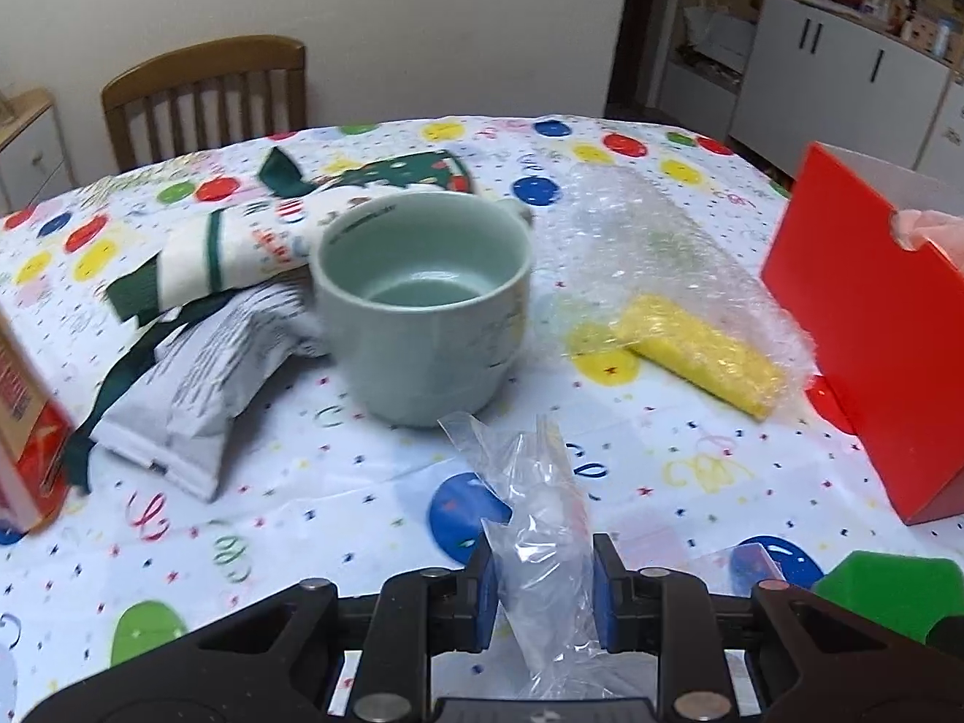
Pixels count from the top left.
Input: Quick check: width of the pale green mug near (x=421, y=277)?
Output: 7.7 cm
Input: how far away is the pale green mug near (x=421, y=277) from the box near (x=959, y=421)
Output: 25.9 cm
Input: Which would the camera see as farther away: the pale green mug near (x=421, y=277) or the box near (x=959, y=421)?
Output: the pale green mug
